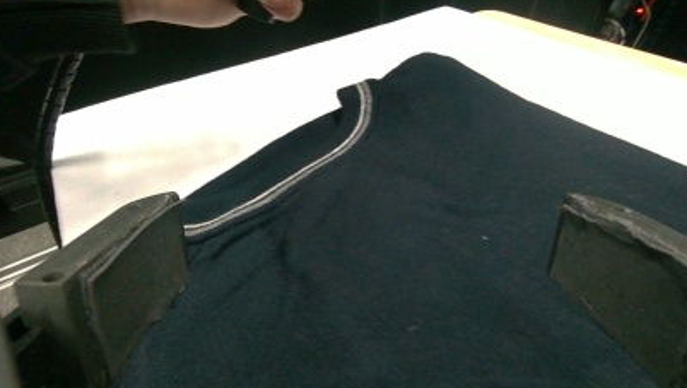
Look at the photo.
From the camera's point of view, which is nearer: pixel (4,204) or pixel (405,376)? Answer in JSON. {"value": "pixel (405,376)"}
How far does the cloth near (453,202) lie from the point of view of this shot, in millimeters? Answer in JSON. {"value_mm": 221}
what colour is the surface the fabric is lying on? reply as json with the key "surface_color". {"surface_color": "white"}
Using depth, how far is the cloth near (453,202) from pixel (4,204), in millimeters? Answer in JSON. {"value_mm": 1419}
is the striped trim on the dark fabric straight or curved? it's curved, bending along near the edge of the fabric.
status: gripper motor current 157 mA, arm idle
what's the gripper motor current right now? the gripper motor current is 157 mA.
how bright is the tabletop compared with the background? the tabletop is very bright, while the background is mostly dark.
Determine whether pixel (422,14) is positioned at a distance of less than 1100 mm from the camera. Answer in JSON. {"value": true}
